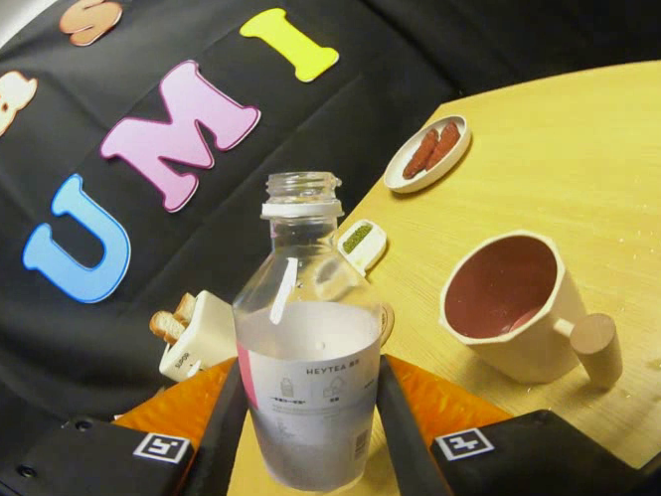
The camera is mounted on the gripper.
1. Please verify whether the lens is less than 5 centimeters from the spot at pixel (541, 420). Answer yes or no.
no
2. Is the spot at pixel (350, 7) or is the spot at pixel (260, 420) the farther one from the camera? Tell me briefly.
The spot at pixel (350, 7) is further away.
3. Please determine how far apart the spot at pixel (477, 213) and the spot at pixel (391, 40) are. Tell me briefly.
Straight line: 80.1 centimeters.
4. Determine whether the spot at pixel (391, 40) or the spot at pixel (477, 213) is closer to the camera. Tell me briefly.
The closer one is the spot at pixel (477, 213).
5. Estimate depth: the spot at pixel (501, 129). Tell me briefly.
It's 52.0 centimeters away.
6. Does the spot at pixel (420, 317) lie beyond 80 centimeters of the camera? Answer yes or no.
no
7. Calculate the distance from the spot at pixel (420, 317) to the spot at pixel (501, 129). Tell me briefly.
The distance is about 43.1 centimeters.
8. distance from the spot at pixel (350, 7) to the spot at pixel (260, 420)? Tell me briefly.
About 116.8 centimeters.
